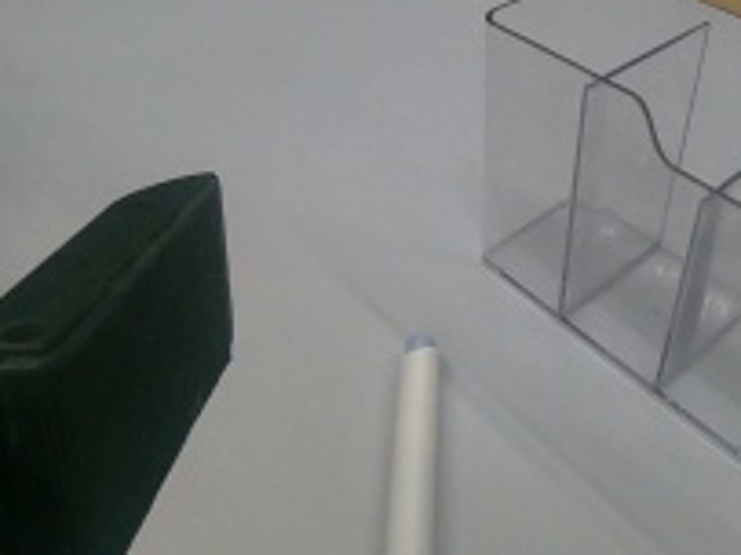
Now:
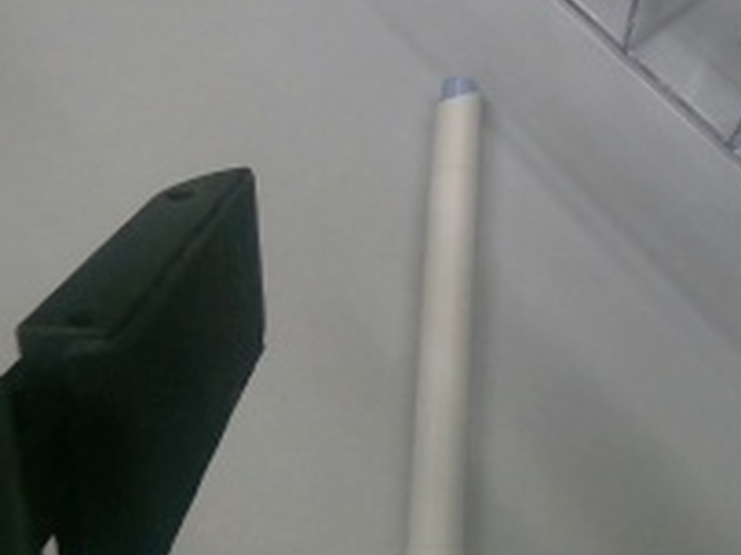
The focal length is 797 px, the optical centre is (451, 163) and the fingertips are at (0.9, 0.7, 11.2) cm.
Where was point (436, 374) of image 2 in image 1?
out of view
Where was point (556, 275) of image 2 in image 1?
[512, 506]
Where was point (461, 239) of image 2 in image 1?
[424, 467]
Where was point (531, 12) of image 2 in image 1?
[480, 291]
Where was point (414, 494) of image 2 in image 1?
out of view
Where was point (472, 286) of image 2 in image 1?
[434, 509]
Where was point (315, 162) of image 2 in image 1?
[288, 411]
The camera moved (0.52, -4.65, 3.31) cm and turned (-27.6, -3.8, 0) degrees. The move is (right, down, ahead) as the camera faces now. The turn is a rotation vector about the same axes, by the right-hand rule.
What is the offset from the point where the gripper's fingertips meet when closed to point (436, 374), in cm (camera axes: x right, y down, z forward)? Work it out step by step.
In image 1: out of view, so can't triangulate
Depth: about 19.0 cm
Right of the camera = (x - centre x) * depth / focal length = (436 - 451) * 19.0 / 797 = -0.4 cm
Down from the camera = (y - centre y) * depth / focal length = (374 - 163) * 19.0 / 797 = 5.0 cm
Offset = (right, down, depth) - fingertips = (-0.4, 5.0, 19.0) - (0.9, 0.7, 11.2) = (-1.3, 4.3, 7.8) cm
Would closing now pinch that exact spot? no
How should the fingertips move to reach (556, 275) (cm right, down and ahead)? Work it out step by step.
In image 1: (512, 506)
Lens distortion: small
With the camera's turn undone = (512, 506) rotated by (27.6, 3.8, 0) degrees = (560, 104)
Parallax in y = 104 - 275 = -171 px
Pixels from centre = 104 - 163 = -59 px
Depth = (focal length * move down - pixels from centre * move ahead) / parallax = (797 * (-4.65) - (-59) * 3.31) / (-171) = (-3706.05 - (-195.29)) / (-171) = -3510.76 / (-171) = 20.5 cm
Right of the camera = (x - centre x) * depth / focal length = (556 - 451) * 20.5 / 797 = 2.7 cm
Down from the camera = (y - centre y) * depth / focal length = (275 - 163) * 20.5 / 797 = 2.9 cm
Offset = (right, down, depth) - fingertips = (2.7, 2.9, 20.5) - (0.9, 0.7, 11.2) = (1.8, 2.2, 9.3) cm
Would closing now pinch that exact spot? no
